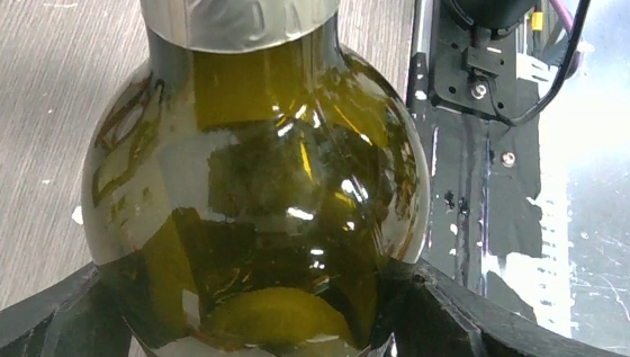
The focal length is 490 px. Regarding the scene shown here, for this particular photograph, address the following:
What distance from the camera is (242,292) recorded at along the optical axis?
0.263 feet

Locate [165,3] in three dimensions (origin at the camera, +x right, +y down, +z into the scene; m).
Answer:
(-0.021, -0.024, 0.067)

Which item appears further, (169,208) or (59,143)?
(59,143)

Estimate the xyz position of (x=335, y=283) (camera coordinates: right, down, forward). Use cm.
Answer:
(0.3, 1.8, 8.4)

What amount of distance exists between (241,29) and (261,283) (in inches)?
1.57

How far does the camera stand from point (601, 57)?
0.447 metres

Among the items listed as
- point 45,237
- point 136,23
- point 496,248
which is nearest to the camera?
point 45,237

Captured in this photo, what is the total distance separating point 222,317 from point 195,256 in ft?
0.040

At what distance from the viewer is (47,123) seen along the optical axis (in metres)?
0.275

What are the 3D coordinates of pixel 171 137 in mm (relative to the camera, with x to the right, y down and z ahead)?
(-24, -7, 79)

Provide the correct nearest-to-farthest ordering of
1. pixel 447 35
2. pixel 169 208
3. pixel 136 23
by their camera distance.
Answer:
pixel 169 208 < pixel 136 23 < pixel 447 35

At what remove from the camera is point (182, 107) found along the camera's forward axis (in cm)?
7.7

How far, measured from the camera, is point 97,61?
29.9 centimetres

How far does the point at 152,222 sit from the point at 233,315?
21 mm

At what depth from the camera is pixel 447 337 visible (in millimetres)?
92

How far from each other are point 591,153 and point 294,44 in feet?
1.294

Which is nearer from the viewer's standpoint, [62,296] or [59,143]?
[62,296]

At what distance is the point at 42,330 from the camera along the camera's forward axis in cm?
8.0

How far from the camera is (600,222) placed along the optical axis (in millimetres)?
379

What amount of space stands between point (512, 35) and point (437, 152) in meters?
0.131

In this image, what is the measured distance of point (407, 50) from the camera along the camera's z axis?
0.385m

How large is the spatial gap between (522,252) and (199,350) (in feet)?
1.008

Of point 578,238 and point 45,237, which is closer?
point 45,237
